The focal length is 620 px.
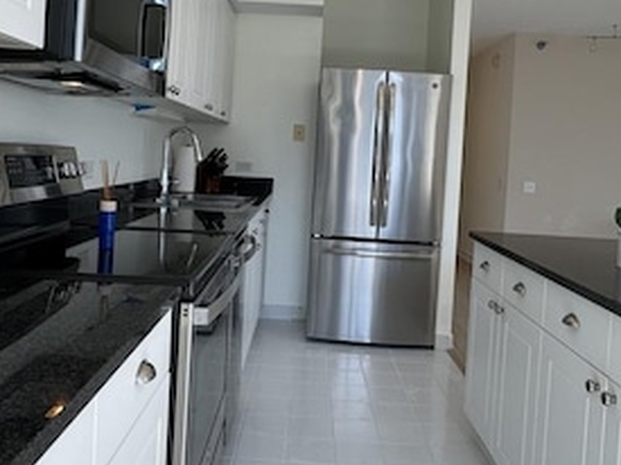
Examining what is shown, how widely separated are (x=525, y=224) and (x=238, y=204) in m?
4.21

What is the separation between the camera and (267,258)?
4.71m

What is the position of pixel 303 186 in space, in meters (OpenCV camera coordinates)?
(-0.06, -0.38, 4.71)

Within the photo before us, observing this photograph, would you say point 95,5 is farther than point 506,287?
No

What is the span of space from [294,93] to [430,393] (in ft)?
7.74

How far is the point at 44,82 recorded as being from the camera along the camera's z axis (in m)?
1.82

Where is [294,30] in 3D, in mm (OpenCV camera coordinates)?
(-125, -1549, 4538)

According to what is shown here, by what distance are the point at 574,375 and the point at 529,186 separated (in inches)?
203

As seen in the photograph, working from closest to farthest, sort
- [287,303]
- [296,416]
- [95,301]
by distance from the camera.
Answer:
1. [95,301]
2. [296,416]
3. [287,303]

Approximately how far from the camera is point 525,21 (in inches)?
236

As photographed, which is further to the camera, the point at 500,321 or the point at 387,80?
the point at 387,80

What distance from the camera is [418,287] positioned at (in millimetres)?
4216

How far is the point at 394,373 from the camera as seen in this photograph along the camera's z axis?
3.79 m

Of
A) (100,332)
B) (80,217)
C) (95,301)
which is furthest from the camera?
(80,217)

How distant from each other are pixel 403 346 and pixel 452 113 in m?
1.61

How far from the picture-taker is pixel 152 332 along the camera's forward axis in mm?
1252

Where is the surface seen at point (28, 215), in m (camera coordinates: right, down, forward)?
(-0.84, -0.06, 1.83)

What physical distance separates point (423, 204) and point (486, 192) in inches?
142

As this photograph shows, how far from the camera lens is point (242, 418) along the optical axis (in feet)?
9.73

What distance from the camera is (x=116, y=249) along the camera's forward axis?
1.81 m

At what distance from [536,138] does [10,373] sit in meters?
6.48

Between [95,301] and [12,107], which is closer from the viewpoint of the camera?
[95,301]

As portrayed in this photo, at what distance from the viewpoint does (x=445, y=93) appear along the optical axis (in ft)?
13.3
